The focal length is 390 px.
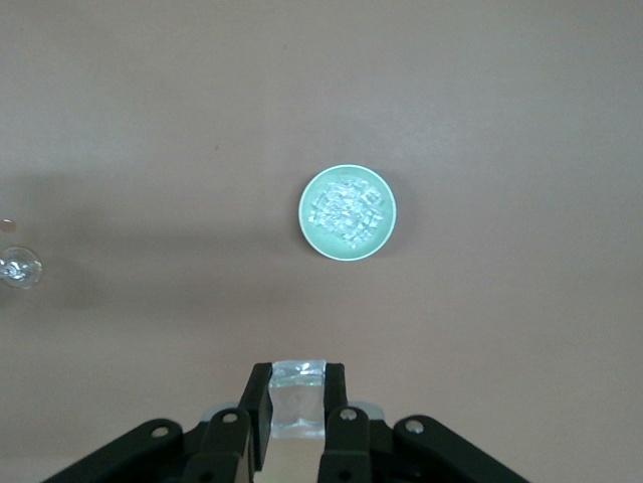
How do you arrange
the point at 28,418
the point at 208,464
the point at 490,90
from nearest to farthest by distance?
the point at 208,464 → the point at 490,90 → the point at 28,418

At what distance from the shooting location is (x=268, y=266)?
0.612m

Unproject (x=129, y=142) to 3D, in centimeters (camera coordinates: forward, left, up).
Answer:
(58.5, 29.5, 15.2)

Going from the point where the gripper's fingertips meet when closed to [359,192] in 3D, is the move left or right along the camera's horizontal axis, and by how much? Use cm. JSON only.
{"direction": "right", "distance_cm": 6.2}

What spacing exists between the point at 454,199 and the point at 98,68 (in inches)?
22.15

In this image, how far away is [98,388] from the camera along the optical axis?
2.155 feet

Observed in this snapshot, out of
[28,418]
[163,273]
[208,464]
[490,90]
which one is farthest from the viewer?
[28,418]

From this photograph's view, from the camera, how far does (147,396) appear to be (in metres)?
0.657

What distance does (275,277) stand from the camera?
0.615m

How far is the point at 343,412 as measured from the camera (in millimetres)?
118

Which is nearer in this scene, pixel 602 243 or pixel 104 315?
pixel 602 243

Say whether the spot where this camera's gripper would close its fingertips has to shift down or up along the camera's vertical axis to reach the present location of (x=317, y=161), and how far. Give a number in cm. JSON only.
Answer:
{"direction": "up", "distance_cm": 18.2}

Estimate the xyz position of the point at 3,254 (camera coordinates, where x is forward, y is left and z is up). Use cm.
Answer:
(61.8, 51.4, -1.8)

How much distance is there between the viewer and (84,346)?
644mm

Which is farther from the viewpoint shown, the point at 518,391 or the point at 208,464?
the point at 518,391

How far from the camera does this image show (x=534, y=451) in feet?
2.159

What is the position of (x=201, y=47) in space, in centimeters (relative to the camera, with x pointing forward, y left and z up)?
(55.9, 17.7, 28.2)

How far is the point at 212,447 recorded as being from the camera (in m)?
0.101

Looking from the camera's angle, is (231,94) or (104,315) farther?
(104,315)

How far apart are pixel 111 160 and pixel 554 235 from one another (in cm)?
68.9

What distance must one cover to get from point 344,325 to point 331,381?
0.492m

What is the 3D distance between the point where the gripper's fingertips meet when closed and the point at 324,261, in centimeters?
44.6

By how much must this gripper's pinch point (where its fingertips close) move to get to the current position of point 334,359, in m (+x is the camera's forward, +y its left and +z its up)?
(0.473, -0.028, -0.131)

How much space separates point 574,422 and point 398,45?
0.668 m

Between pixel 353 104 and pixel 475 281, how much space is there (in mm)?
330

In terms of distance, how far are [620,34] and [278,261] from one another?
587 millimetres

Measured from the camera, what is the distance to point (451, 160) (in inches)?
22.76
